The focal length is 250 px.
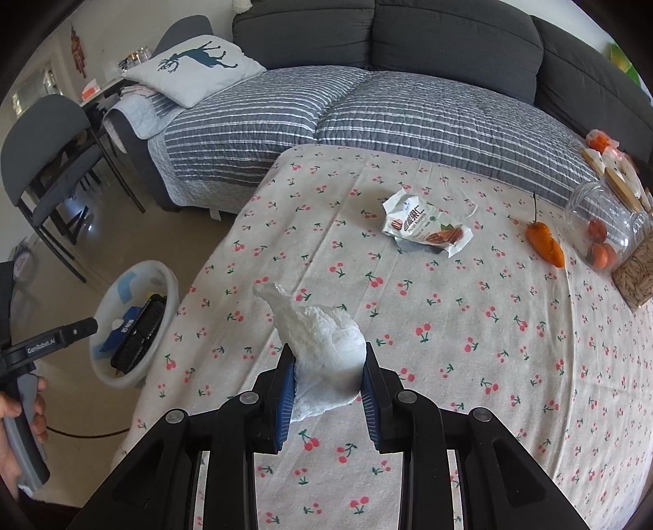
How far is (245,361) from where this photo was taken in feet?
0.651

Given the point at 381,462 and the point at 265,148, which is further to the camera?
the point at 265,148

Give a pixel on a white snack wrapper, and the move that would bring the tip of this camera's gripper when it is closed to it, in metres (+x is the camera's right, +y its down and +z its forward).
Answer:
[427, 226], offset (0.105, -0.101, 0.121)

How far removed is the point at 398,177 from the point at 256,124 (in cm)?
30.2

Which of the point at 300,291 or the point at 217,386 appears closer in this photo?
the point at 217,386

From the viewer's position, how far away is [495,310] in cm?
20.1

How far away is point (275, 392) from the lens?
0.083m

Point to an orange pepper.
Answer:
[545,243]

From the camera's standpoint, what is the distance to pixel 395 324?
8.10 inches

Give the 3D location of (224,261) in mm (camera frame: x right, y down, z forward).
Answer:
(-117, -28, 264)

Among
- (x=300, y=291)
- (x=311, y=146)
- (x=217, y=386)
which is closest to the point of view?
(x=217, y=386)

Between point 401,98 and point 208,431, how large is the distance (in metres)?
0.531

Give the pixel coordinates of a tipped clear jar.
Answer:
(600,228)

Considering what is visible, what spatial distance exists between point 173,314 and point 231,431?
0.231m

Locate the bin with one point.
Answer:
(123, 375)

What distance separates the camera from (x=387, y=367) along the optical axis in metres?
0.188

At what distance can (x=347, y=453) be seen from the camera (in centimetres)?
15.5

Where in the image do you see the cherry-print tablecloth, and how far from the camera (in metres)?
(449, 326), 0.200 metres

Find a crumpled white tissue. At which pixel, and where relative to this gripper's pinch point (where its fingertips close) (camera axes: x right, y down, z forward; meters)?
(323,347), offset (-0.003, -0.011, -0.025)

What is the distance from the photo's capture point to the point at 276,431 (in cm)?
6.8

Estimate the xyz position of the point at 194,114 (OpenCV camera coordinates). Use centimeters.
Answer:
(-33.3, -42.8, 45.0)

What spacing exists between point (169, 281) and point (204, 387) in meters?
0.149

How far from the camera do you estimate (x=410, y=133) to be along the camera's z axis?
332 mm
